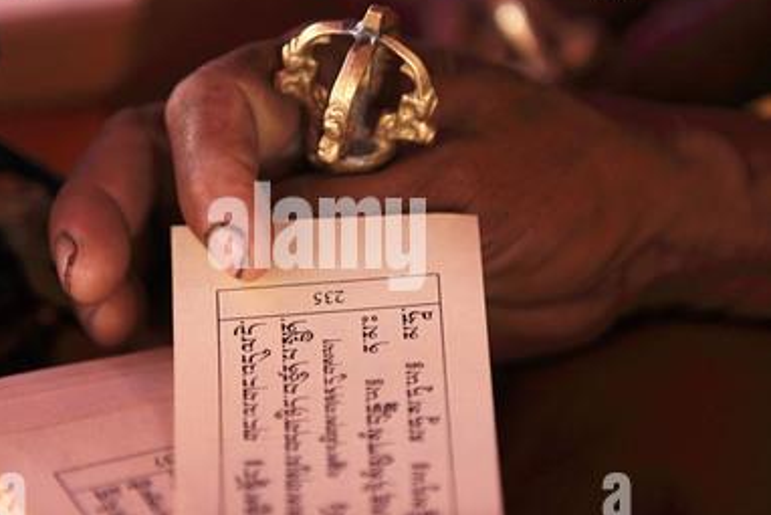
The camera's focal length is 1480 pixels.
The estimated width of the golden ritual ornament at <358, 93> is 3.7cm.
